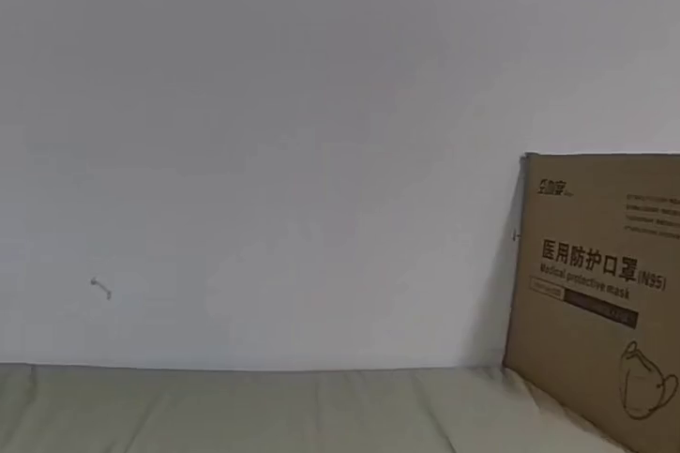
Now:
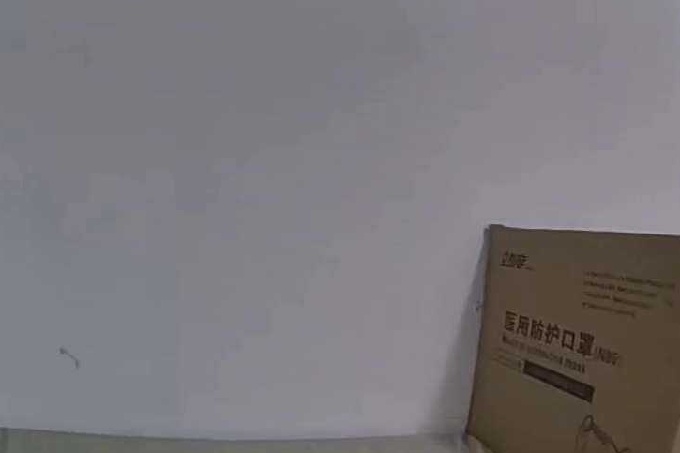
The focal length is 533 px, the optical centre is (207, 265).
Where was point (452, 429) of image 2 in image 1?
[489, 360]
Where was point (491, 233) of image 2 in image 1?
[528, 160]
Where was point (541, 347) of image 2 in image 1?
[582, 274]
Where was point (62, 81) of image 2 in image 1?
[86, 6]
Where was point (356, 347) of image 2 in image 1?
[393, 275]
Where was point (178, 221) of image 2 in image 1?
[210, 146]
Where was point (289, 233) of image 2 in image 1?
[323, 157]
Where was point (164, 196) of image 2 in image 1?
[195, 120]
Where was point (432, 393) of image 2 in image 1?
[469, 324]
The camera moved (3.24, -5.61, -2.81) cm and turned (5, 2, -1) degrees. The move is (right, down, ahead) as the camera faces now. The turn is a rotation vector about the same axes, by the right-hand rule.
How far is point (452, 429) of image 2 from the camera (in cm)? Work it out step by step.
Same point in image 1: (489, 360)
Lens distortion: too large to triangulate
Estimated depth ≈ 118.4 cm
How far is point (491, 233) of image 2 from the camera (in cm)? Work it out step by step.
Same point in image 1: (528, 160)
Lens distortion: too large to triangulate
Estimated depth ≈ 114.5 cm
